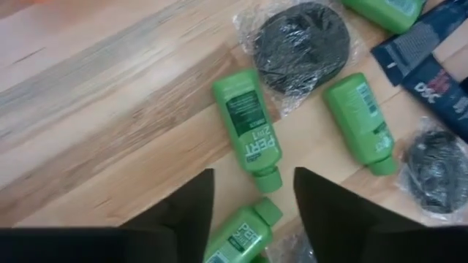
- In this photo, with respect to the round cap @ 384,167, does the bright green little bottle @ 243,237 appear left or right?
- Left.
- Which vertical image direction gets the gripper lined up with the bright green little bottle?
- Down.
- Should the bright green little bottle go down or up in the frame in order to reach the round cap @ 384,167?
- Up.
